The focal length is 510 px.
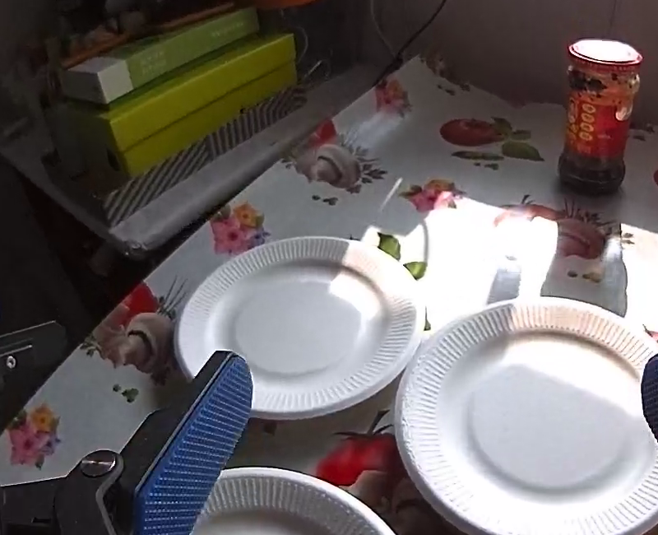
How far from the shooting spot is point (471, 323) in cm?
31.5

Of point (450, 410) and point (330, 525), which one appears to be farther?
point (450, 410)

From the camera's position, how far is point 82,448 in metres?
0.32

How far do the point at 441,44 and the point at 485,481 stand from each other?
603mm

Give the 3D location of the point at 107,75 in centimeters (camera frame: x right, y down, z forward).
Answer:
(-25.1, -19.5, 48.4)

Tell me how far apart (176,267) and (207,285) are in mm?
47

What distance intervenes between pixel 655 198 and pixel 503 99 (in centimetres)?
26.5

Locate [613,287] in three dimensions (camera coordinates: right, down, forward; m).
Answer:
(0.209, 0.019, 0.331)

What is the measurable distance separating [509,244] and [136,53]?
1.457 feet

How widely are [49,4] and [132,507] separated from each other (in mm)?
1118

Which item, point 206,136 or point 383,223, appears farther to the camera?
point 206,136

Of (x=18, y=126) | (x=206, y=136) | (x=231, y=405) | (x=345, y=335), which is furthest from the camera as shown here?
(x=18, y=126)

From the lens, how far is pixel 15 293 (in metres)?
1.01

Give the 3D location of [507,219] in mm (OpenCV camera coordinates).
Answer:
(152, -41, 413)

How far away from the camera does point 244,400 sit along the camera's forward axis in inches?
4.65

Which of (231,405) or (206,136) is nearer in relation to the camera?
(231,405)

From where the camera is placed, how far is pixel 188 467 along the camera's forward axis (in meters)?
0.09

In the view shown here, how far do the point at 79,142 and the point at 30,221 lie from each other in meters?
0.57

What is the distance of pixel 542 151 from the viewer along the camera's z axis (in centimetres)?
48.9

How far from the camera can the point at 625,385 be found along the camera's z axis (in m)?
0.27

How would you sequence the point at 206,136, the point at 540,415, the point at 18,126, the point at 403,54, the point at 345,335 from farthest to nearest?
the point at 18,126 > the point at 403,54 > the point at 206,136 > the point at 345,335 > the point at 540,415

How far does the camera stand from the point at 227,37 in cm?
58.7

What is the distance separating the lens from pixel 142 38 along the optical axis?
1.816 feet
